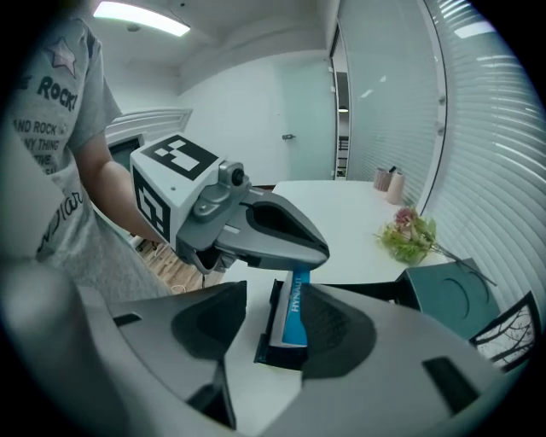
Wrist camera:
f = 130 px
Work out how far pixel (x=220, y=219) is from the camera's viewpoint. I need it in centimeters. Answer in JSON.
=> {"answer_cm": 12.1}
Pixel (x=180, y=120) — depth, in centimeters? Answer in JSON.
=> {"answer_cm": 214.3}
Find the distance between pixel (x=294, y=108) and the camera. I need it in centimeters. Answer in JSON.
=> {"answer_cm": 171.4}
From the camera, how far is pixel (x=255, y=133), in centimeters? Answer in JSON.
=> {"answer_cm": 208.8}
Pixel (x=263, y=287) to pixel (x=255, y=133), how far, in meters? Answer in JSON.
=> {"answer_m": 2.534}
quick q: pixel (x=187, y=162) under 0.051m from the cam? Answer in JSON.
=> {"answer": false}
